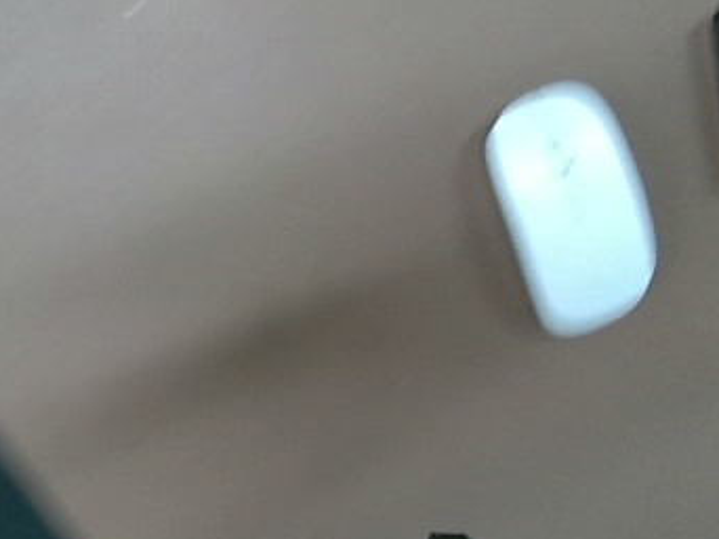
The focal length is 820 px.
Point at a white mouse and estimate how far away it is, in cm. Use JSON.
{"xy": [558, 154], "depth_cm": 36.5}
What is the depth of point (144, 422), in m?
0.397
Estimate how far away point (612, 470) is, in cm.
41.4
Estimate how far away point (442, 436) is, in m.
0.407
